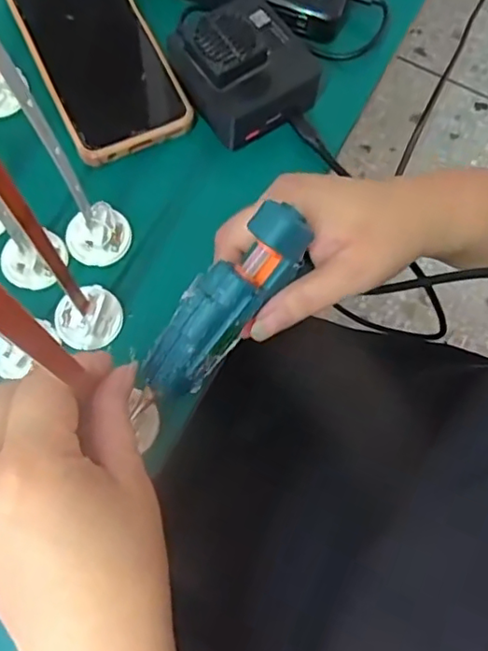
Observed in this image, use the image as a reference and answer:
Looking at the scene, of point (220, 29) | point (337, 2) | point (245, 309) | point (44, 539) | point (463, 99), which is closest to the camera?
point (44, 539)

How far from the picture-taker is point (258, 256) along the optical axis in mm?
289

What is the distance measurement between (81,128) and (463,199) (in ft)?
0.781

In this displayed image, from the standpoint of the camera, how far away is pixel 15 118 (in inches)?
15.47

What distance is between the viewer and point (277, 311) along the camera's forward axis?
0.304 meters

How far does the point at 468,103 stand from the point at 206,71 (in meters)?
1.099

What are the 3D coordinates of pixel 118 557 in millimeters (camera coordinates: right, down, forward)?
(-44, 81, 203)

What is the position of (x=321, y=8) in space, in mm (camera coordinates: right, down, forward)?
(52, -210, 408)

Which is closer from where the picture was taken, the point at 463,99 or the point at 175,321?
the point at 175,321

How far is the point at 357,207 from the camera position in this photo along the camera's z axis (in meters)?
0.313

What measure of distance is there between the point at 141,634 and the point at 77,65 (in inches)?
13.45

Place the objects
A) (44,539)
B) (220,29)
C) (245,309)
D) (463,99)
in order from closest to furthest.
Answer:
(44,539) < (245,309) < (220,29) < (463,99)

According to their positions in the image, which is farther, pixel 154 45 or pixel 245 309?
pixel 154 45

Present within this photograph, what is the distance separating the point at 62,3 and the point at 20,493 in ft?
1.135

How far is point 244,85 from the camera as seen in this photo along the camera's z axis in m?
0.374

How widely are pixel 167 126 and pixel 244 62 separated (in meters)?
0.062

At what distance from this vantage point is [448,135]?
4.184 feet

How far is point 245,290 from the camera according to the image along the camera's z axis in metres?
0.283

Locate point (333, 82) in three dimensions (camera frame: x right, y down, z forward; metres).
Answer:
(0.061, -0.166, 0.417)

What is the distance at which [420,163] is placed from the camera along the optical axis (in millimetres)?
1245

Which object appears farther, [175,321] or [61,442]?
[175,321]

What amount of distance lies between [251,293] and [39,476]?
0.433 ft

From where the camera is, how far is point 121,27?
406 millimetres
